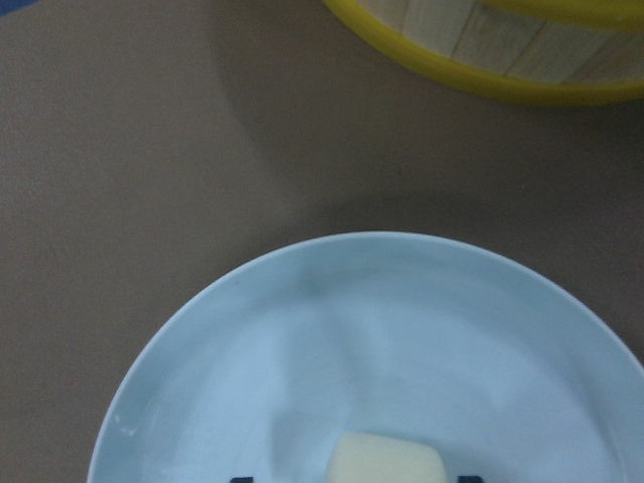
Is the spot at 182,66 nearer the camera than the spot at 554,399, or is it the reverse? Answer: the spot at 554,399
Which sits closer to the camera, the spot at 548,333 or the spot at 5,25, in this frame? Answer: the spot at 548,333
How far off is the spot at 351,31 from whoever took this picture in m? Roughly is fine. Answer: approximately 0.17 m
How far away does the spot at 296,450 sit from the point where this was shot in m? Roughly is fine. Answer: approximately 0.16 m
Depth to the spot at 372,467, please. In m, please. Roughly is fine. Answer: approximately 0.14 m
